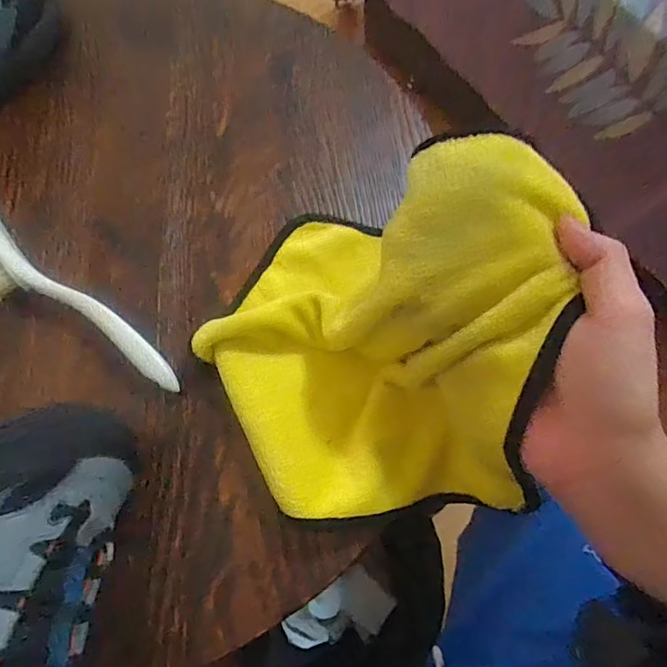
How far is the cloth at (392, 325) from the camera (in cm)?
29.2
